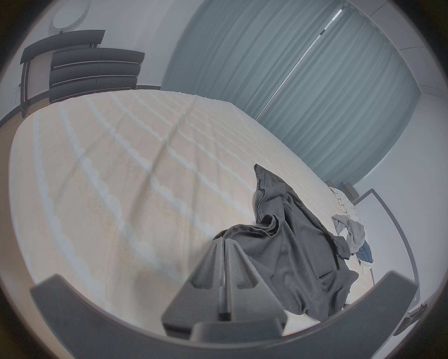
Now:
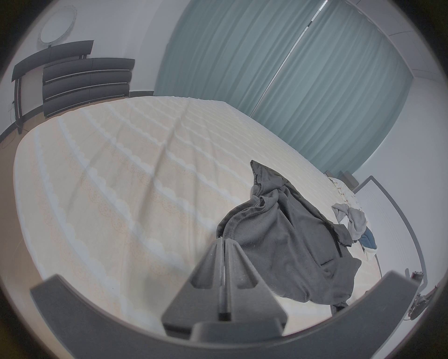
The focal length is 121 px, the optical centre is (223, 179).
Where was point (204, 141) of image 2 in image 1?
[208, 140]
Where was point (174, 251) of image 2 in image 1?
[166, 258]
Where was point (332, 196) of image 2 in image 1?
[332, 206]
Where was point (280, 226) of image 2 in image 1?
[281, 235]
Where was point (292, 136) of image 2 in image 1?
[296, 143]
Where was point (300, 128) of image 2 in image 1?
[304, 136]
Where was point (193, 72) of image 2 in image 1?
[202, 71]
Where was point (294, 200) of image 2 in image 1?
[296, 208]
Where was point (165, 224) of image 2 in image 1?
[158, 227]
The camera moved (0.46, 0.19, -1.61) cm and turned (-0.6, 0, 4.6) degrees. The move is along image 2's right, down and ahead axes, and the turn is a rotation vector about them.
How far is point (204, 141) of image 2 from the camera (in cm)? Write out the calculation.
Match in image 1: (208, 140)
Lens distortion: small
Without the rotation = (208, 140) rotated by (0.6, 0, -4.6) degrees = (205, 140)
Disparity in x = 205 - 204 = 1 px, too small to triangulate
Depth ≈ 33.9 cm
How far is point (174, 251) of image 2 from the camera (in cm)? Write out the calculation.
Match in image 1: (166, 258)
Lens distortion: too large to triangulate
Depth ≈ 12.8 cm
